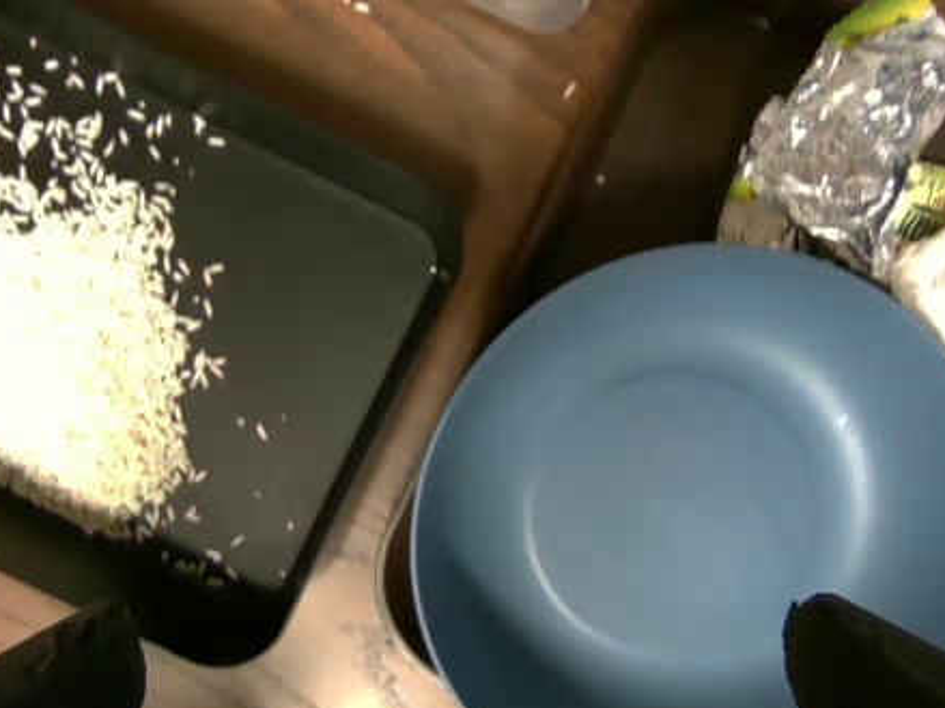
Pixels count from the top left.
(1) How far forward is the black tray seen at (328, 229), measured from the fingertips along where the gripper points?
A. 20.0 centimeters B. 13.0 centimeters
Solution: A
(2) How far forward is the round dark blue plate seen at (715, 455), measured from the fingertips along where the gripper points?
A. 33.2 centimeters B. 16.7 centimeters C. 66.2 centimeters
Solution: B
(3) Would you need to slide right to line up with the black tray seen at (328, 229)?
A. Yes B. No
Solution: B
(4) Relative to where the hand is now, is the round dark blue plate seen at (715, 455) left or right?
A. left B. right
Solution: B
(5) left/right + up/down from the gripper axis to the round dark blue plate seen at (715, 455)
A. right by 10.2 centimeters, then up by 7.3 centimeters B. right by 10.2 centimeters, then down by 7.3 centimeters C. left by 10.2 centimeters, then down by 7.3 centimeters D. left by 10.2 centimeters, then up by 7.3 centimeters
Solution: B
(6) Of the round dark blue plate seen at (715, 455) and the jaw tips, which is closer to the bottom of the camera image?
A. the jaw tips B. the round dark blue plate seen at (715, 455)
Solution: A
